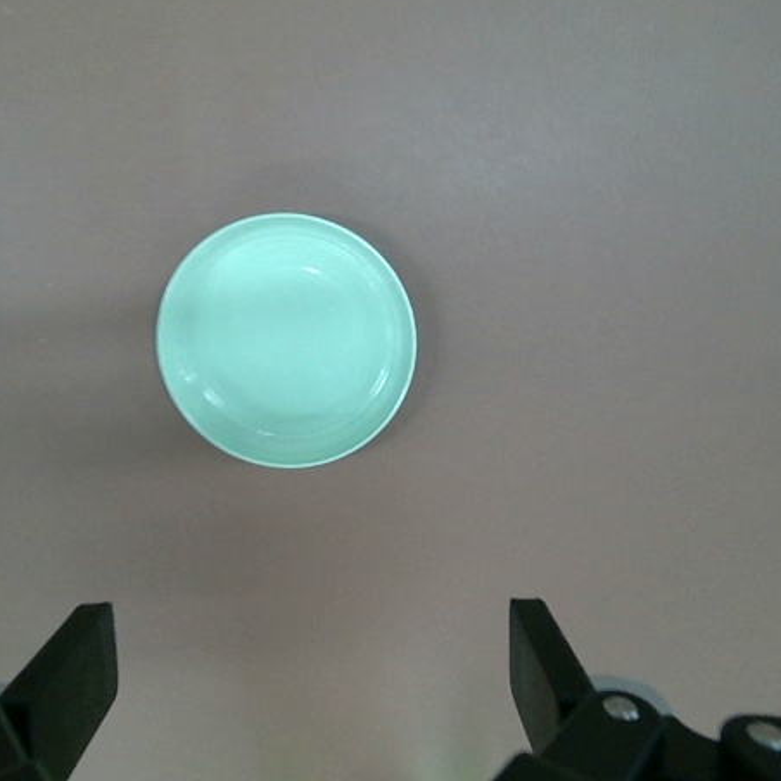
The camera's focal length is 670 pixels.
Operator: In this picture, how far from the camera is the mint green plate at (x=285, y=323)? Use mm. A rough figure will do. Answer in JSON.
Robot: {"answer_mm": 530}
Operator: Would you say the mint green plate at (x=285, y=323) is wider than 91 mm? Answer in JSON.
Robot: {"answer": true}
